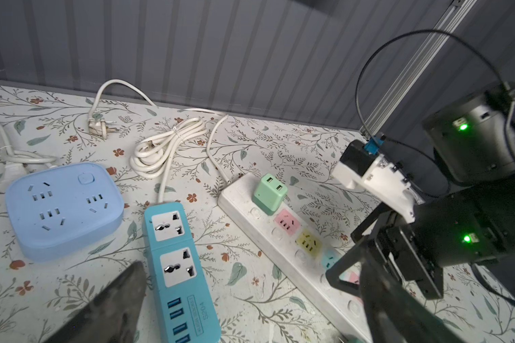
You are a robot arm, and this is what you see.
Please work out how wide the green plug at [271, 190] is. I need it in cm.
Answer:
4.1 centimeters
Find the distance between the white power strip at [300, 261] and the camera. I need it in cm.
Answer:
31.4 centimeters
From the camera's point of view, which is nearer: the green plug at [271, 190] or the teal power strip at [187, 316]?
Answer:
the teal power strip
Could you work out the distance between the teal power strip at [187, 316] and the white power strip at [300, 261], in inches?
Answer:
6.2 inches
